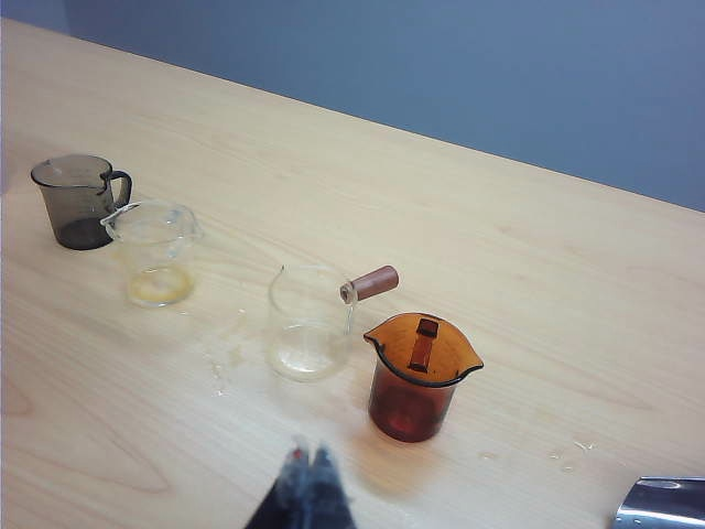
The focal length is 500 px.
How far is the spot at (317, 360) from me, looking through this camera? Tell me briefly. I'd estimate 14.1 inches.
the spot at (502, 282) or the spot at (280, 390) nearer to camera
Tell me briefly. The closer one is the spot at (280, 390).
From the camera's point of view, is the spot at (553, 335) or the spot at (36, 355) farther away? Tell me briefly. The spot at (553, 335) is more distant.
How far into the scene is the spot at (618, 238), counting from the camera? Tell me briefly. Depth: 21.5 inches.
